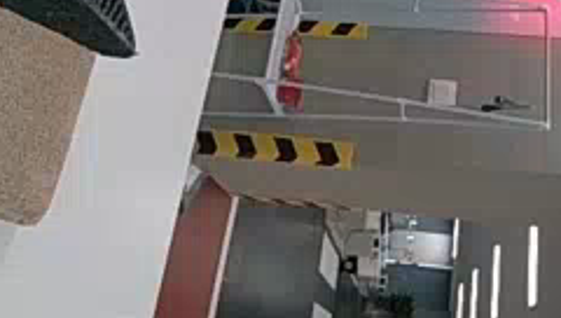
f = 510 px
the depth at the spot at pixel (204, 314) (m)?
2.96 metres

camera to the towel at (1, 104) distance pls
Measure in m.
0.30 metres

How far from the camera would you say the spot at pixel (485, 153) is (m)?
2.09 metres

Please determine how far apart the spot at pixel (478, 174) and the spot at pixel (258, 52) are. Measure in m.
1.18 metres

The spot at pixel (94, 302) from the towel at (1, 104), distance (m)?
0.21 metres

